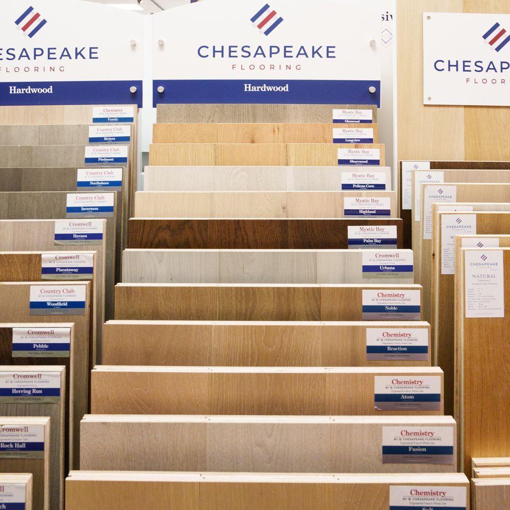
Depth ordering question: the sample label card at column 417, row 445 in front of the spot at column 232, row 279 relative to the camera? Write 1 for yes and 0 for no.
1
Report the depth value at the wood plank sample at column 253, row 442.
131 cm
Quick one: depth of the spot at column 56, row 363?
144 cm
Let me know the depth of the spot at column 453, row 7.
196 cm
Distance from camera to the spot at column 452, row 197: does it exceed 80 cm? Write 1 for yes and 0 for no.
1
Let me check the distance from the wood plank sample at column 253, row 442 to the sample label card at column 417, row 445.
26 cm
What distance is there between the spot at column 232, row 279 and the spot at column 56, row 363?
34 cm
